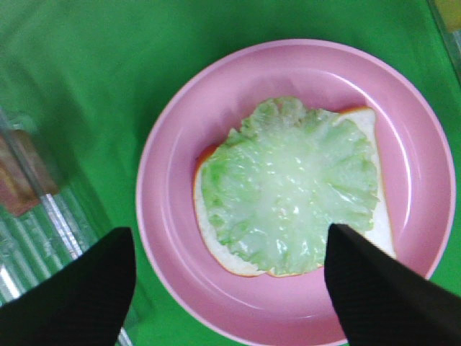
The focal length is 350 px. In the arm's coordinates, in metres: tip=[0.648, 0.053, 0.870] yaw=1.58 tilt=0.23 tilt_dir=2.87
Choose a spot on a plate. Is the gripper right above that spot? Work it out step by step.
Plate: pixel (261, 310)
Spot straight below the gripper: (214, 180)
Error right in the image ≈ 0.036 m
Error up in the image ≈ -0.099 m
Image right, in the arm's axes = (cos(yaw), sin(yaw)) = (cos(1.58), sin(1.58)) = (-0.009, 1.000)
Image up, in the arm's axes = (-sin(yaw), cos(yaw)) = (-1.000, -0.009)
Move = error right · image right + error up · image up = 0.036 · (-0.009, 1.000) + (-0.099) · (-1.000, -0.009) = (0.099, 0.037) m
New position = tip + move = (0.648, 0.053) + (0.099, 0.037) = (0.747, 0.090) m
Length of the move = √(0.099² + 0.037²) = 0.106 m
Lined up (within 0.02 m)? 0.106 ≥ 0.02, so no
